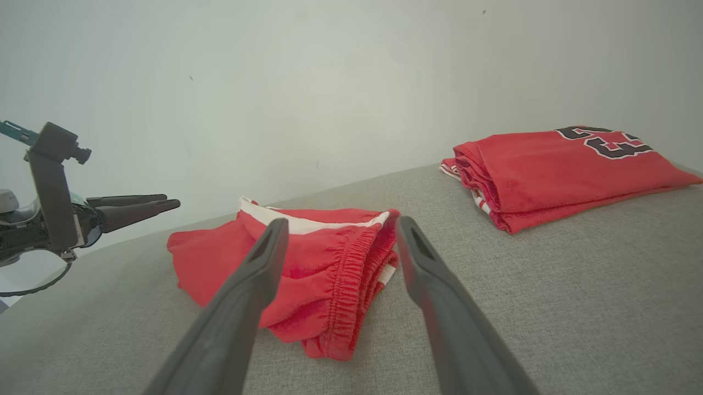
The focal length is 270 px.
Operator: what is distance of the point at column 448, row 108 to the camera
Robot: about 57.1 centimeters
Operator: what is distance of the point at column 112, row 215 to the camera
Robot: about 30.0 centimeters
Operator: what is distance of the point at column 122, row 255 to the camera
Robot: about 41.4 centimeters
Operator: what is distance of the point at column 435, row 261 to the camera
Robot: about 8.6 centimeters
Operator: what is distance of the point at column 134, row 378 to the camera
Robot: about 21.6 centimeters
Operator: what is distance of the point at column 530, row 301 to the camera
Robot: about 19.5 centimeters
